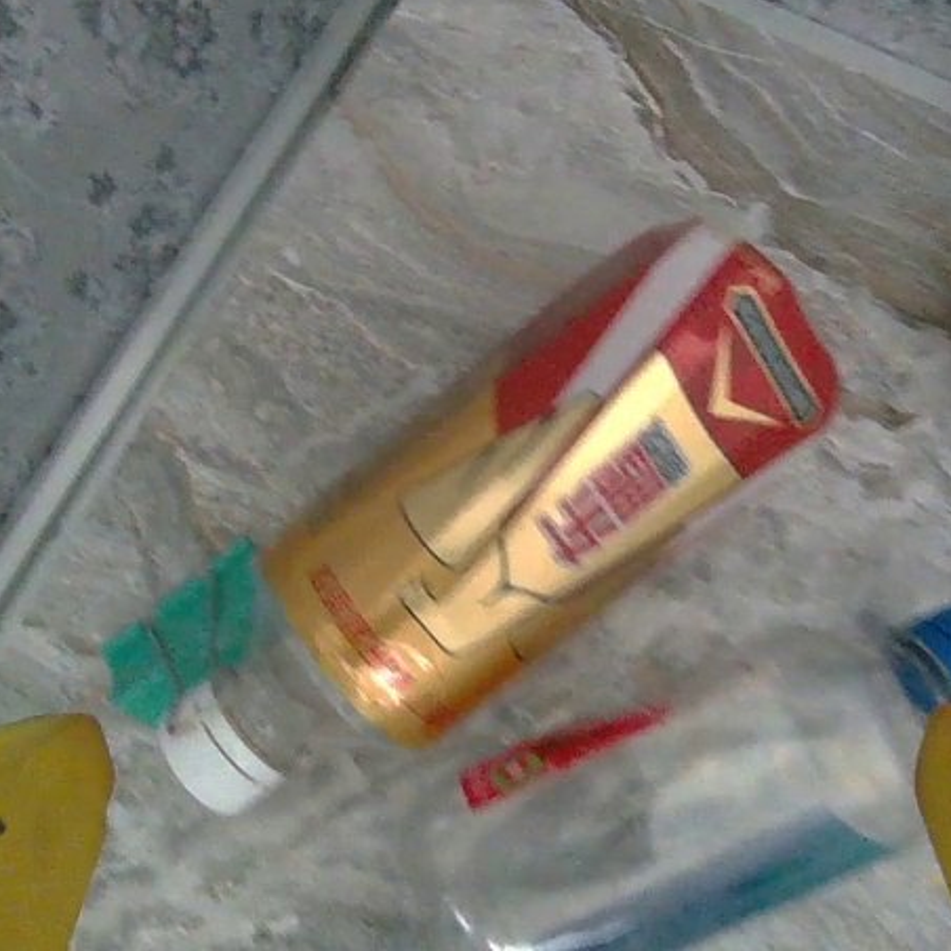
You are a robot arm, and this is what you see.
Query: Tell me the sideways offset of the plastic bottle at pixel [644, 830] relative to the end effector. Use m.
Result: 0.034 right
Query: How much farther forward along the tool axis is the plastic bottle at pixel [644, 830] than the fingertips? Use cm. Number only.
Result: 7.3
